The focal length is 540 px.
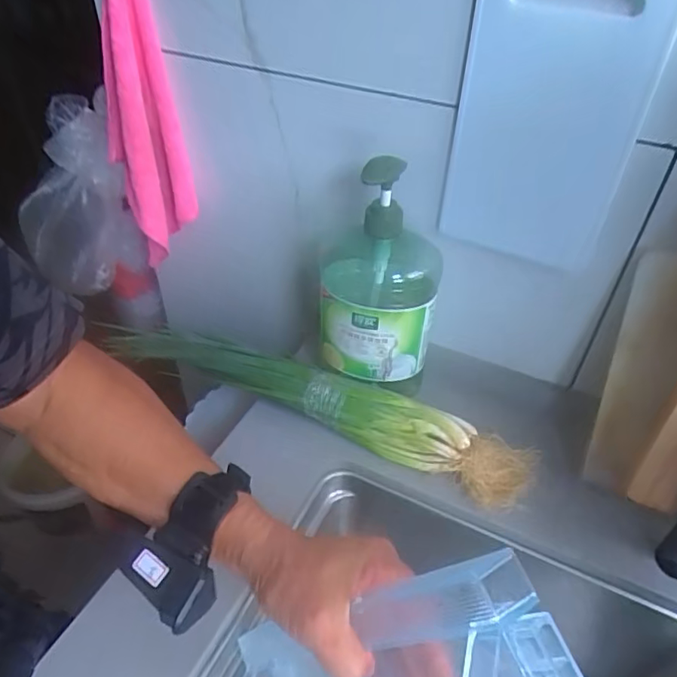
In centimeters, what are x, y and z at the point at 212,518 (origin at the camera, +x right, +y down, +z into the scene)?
(-8.5, 12.2, 37.1)

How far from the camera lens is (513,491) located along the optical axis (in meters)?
0.530

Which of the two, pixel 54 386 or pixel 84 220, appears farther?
pixel 84 220

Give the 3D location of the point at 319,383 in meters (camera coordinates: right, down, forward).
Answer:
(-0.021, 0.048, 0.586)

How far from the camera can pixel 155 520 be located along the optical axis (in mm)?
394

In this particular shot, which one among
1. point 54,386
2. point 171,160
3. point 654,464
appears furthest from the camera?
point 171,160

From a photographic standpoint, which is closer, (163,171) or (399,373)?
(399,373)

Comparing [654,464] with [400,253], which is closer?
[654,464]

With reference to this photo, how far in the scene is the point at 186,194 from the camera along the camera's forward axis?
69.1 centimetres

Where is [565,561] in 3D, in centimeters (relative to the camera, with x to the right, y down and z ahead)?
(21.0, 20.6, 50.4)

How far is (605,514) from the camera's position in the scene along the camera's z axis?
523 mm

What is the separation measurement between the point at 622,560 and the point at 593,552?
0.026m

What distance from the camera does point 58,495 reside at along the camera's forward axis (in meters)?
1.379

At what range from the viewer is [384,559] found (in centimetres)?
35.6

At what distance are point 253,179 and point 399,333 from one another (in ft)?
1.073

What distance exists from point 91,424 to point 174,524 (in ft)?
0.303

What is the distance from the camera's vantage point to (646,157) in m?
0.448

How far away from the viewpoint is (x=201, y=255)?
2.847ft

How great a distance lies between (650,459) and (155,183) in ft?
2.019

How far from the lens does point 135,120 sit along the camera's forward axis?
2.079 ft

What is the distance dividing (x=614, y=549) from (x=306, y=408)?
326 millimetres

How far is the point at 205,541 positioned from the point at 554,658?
226 mm

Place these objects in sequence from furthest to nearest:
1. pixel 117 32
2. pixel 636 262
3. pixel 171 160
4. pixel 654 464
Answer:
1. pixel 171 160
2. pixel 117 32
3. pixel 636 262
4. pixel 654 464
